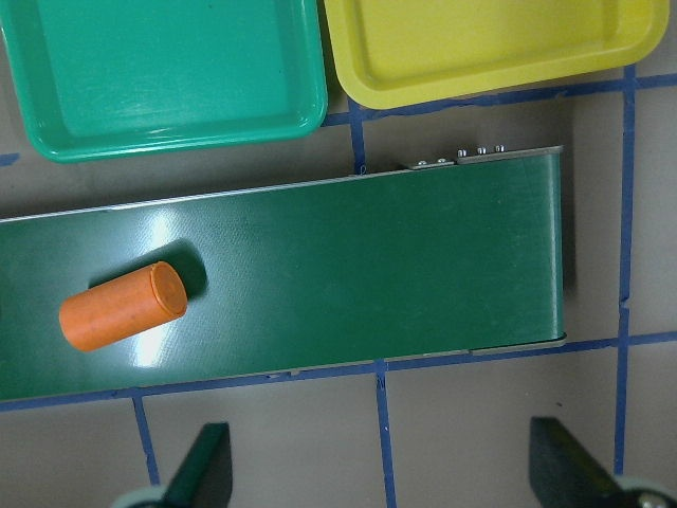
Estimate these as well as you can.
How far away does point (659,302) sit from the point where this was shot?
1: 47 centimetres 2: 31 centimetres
1
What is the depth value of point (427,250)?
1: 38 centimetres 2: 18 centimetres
1
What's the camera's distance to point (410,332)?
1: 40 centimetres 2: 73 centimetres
1
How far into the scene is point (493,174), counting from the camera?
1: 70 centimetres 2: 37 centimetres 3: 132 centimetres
2
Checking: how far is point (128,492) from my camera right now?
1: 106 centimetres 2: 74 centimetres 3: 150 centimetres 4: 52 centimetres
4
